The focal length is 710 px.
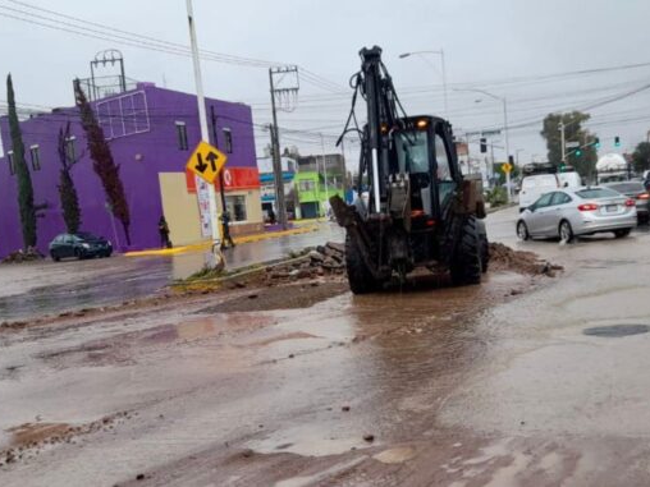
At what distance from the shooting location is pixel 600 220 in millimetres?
18307

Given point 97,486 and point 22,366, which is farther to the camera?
point 22,366

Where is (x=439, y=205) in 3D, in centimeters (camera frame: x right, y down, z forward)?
(187, -63, 1147)

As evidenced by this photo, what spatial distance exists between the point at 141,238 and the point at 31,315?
28.2m

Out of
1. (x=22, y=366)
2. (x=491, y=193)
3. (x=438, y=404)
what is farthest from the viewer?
(x=491, y=193)

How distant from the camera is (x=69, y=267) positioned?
33176 millimetres

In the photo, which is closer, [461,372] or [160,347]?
[461,372]

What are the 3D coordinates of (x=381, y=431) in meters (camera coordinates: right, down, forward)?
(0.40, 1.31, 4.91)

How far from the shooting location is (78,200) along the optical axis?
45375 millimetres

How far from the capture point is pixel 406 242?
11.2 m

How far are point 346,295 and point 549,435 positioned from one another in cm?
792

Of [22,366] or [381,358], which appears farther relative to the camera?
[22,366]

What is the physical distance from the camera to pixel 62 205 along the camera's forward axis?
45.2 m

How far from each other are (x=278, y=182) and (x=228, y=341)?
42.8m

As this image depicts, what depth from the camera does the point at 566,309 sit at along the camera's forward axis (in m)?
9.03

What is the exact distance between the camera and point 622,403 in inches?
198

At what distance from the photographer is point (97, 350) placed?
9374mm

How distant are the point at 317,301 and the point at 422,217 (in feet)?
7.56

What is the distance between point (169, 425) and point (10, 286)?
21311 mm

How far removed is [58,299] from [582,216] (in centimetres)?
1370

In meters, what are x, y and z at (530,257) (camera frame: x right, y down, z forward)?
(4.51, 0.31, 15.36)

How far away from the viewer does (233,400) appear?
6.11 metres

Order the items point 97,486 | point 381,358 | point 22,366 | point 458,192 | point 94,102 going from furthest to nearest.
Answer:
point 94,102
point 458,192
point 22,366
point 381,358
point 97,486
